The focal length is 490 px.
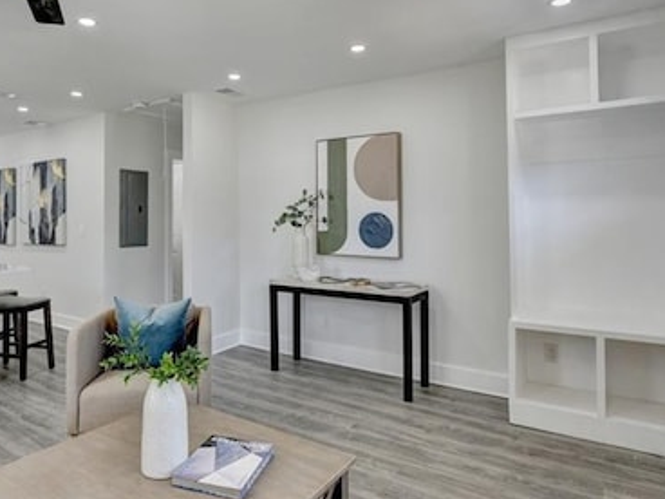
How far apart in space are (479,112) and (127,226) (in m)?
4.00

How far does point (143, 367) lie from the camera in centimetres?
175

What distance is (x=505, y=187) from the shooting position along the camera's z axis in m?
3.68

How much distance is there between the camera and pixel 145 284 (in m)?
5.78

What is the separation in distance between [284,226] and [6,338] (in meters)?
2.66

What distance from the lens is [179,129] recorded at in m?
6.04

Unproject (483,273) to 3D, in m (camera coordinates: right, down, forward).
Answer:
(1.13, 0.17, 3.82)

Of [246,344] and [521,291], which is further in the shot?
[246,344]

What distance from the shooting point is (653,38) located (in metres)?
3.06

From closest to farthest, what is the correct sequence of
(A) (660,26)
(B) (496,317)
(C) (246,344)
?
(A) (660,26), (B) (496,317), (C) (246,344)

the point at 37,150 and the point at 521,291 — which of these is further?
the point at 37,150

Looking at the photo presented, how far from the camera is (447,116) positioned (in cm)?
388

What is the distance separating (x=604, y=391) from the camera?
10.0 feet

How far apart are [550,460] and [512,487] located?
0.42 meters

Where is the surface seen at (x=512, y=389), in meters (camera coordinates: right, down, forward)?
(1.14, 0.89, 3.31)

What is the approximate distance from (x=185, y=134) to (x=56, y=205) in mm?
2392

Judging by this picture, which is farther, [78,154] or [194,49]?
[78,154]

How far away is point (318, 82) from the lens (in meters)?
4.16

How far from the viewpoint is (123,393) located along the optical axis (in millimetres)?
2537

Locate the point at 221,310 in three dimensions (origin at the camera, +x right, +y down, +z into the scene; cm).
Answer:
(-111, 58, 478)

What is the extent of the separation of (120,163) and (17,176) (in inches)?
75.4

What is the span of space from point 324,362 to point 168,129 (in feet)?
11.5

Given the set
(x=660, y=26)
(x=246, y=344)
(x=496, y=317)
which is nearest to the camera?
(x=660, y=26)
